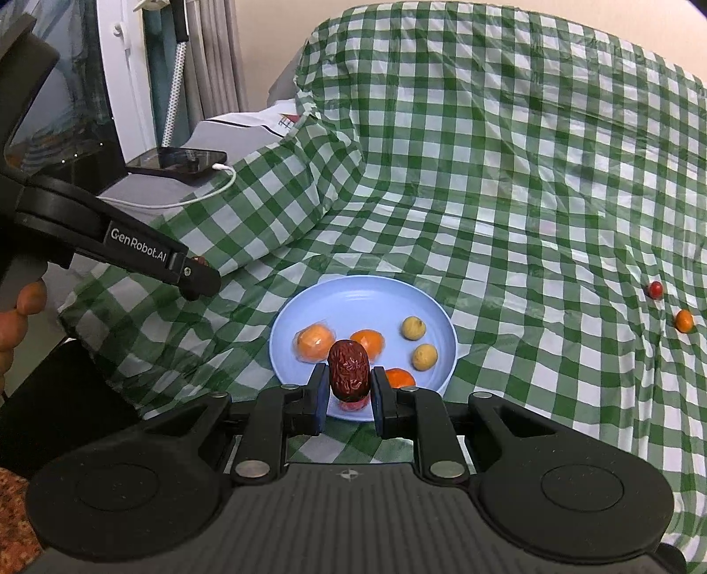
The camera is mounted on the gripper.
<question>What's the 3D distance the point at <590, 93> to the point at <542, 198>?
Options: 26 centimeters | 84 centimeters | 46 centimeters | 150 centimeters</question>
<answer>26 centimeters</answer>
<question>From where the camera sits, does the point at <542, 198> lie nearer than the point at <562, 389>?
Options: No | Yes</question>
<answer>No</answer>
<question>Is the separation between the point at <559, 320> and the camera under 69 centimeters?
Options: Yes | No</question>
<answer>Yes</answer>
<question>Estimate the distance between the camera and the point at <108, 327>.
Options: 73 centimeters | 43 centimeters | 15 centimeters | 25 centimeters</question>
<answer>25 centimeters</answer>
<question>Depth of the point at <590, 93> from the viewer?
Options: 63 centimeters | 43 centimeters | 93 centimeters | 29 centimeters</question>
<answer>43 centimeters</answer>
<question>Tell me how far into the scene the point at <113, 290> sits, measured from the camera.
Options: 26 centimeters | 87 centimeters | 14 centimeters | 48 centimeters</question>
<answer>26 centimeters</answer>
